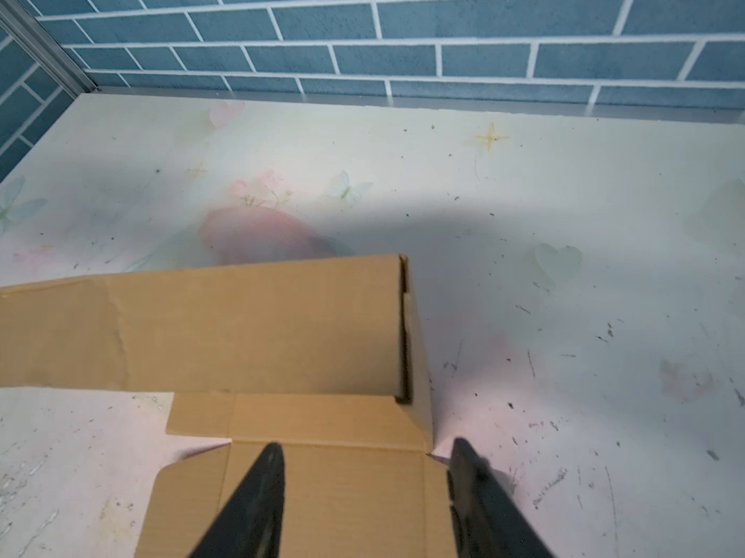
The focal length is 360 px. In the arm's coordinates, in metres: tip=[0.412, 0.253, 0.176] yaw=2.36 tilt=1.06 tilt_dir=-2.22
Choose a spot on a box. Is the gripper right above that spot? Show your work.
Box: at (287, 354)
Spot straight below the gripper: (417, 484)
Error right in the image ≈ -0.027 m
Error up in the image ≈ 0.031 m
Image right, in the arm's axes = (cos(yaw), sin(yaw)) = (cos(2.36), sin(2.36)) = (-0.710, 0.704)
Image up, in the arm's axes = (-sin(yaw), cos(yaw)) = (-0.704, -0.710)
Move = error right * image right + error up * image up = -0.027 * (-0.710, 0.704) + 0.031 * (-0.704, -0.710) = (-0.003, -0.041) m
Goal = tip + move = (0.412, 0.253) + (-0.003, -0.041) = (0.409, 0.212) m
Distance to move = sqrt((-0.003)^2 + (-0.041)^2) = 0.041 m
Lined up (within 0.02 m)? 0.041 >= 0.02, so no
